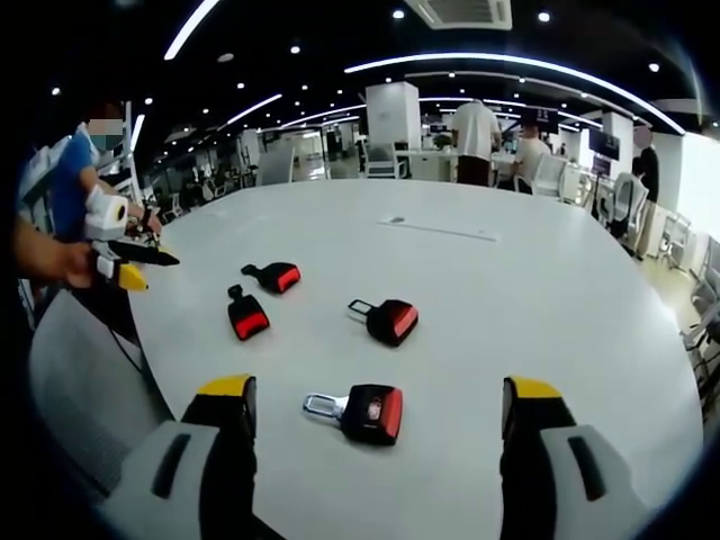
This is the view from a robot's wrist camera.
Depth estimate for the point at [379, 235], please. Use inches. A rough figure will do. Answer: 21in.
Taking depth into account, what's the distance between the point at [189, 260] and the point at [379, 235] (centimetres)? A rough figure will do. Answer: 55cm.
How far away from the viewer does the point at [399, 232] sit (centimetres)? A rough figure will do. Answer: 54cm.
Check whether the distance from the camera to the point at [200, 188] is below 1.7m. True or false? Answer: False.
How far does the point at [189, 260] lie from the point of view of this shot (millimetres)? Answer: 544mm.
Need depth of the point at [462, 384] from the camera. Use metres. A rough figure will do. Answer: 0.21m.
